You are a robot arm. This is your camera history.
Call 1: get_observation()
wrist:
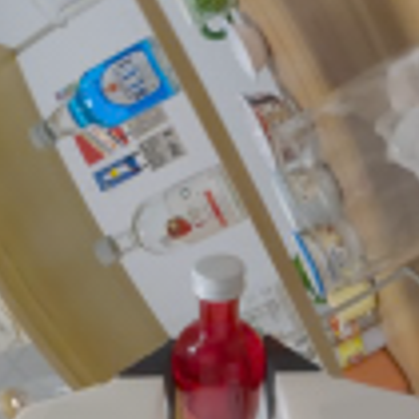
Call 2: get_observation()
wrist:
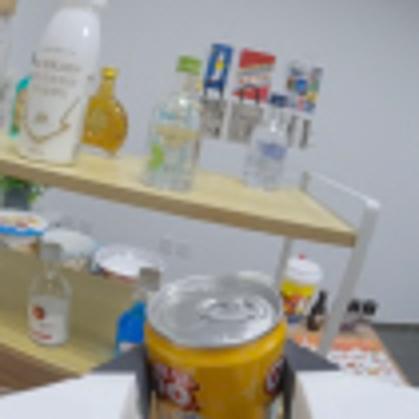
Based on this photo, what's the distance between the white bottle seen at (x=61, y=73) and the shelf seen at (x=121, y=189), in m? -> 0.099 m
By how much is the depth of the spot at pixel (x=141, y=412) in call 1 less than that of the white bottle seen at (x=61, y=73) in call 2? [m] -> 0.140 m
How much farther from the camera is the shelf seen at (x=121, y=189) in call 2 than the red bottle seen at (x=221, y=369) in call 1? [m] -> 0.110 m
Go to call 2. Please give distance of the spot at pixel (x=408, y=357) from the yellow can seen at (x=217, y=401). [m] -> 2.414 m
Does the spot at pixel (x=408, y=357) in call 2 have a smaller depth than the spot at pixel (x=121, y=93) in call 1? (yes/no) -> no
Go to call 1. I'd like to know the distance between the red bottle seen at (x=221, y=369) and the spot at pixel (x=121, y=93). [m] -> 0.147 m
